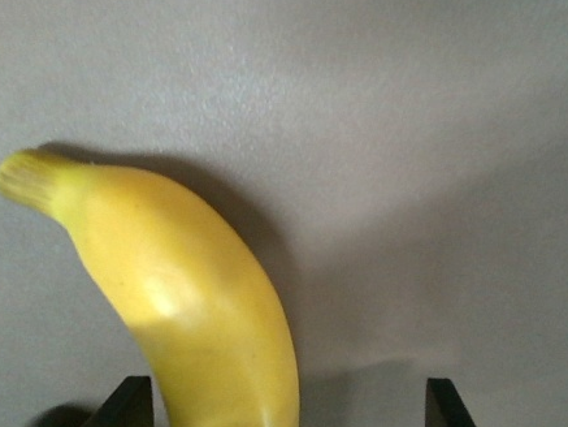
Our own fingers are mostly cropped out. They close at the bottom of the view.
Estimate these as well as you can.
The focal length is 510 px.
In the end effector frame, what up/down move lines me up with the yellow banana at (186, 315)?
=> 1.6 inches up
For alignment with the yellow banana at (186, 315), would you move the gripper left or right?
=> left
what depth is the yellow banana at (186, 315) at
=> 5.0 inches
